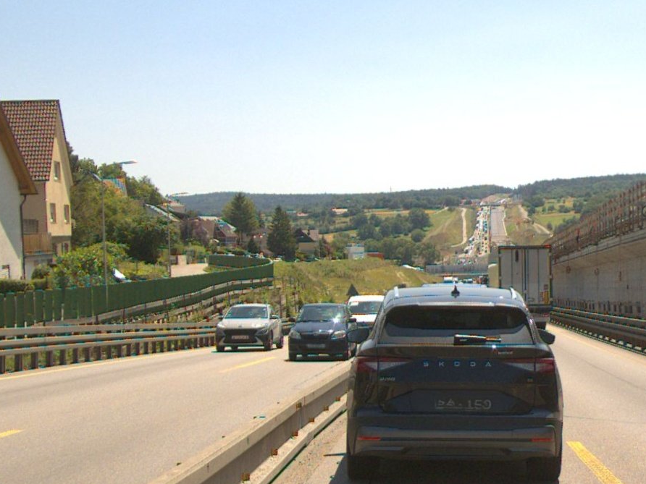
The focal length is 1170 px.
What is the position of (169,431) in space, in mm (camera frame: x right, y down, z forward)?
(-1816, 2150, 14094)

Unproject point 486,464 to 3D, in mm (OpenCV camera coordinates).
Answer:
(1267, 1652, 8993)

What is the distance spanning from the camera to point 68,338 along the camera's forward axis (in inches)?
1161

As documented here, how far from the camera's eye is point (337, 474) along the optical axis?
33.6 feet

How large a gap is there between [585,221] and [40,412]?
5881 centimetres

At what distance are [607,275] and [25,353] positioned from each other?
163ft

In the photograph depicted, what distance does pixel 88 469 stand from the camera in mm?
10807

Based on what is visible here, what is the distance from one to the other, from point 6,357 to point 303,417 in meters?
14.9

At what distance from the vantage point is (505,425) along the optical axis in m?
8.72

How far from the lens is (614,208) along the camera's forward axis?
57532mm

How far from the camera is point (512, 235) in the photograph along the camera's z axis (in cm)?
5554

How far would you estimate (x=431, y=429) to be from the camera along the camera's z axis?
8.73 meters

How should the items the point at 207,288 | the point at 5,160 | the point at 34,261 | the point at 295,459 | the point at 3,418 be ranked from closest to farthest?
the point at 295,459
the point at 3,418
the point at 207,288
the point at 5,160
the point at 34,261

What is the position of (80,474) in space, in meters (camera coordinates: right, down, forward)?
(-2.14, 1.97, 10.59)

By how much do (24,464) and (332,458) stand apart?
9.38 ft

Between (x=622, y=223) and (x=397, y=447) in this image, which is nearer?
(x=397, y=447)

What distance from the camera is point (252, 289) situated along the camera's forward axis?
6102 cm

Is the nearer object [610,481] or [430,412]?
[430,412]

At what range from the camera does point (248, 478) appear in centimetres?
862

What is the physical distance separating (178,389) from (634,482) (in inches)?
484

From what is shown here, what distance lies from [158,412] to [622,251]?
151 feet

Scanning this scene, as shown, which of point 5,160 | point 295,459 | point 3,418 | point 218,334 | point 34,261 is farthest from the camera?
point 34,261
